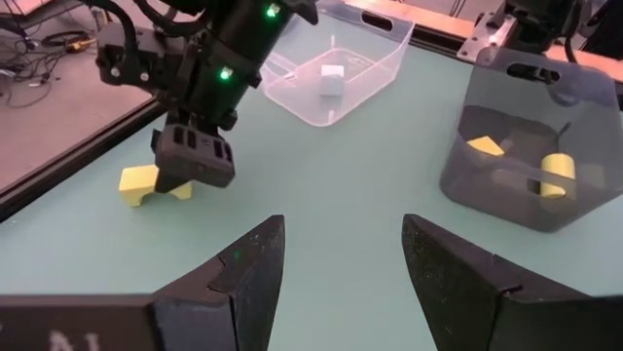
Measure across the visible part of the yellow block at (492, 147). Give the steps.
Real size ≈ 3.5 cm
Endpoints: (475, 139), (504, 153)
Size in the image = √((504 − 475)² + (153 − 139)²) = 32 px
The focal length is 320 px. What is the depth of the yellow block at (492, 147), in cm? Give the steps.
Depth = focal length × real size / size in the image = 320 × 3.5 / 32 = 35.0 cm
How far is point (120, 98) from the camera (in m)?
1.79
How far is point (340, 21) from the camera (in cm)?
50.2
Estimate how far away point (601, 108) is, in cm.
32.4
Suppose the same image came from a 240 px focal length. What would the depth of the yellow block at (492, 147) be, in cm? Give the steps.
Depth = focal length × real size / size in the image = 240 × 3.5 / 32 = 26.2 cm
